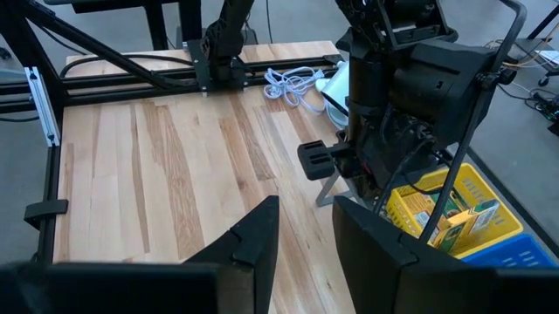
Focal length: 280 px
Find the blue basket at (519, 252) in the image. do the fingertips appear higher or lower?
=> Higher.
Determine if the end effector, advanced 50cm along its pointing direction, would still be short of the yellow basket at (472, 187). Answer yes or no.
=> No.
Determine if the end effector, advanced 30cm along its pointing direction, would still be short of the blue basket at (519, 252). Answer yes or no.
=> No.
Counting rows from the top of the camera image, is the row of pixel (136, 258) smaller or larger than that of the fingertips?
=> Larger.
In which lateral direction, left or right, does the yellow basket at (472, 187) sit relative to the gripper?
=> right
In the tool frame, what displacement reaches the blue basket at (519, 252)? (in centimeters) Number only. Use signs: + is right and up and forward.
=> (+30.4, -19.1, +20.7)
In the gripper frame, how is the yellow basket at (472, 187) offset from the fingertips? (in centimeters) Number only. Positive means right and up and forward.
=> (+27.8, -13.4, +28.3)
